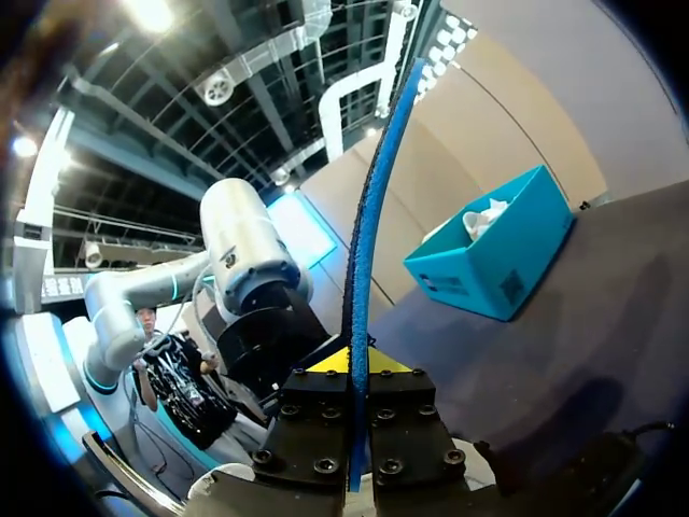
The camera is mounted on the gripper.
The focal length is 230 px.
- If I'm looking through this camera, how far away is the spot at 208,326? Tell me briefly.
- About 215 centimetres.
- Need to know how much deeper the spot at 207,157 is than the spot at 440,103. Tell me briefly.
- 206 centimetres.
- The spot at 440,103 to the insole at 373,215, how far? Tell me briefly.
- Somewhere around 234 centimetres.
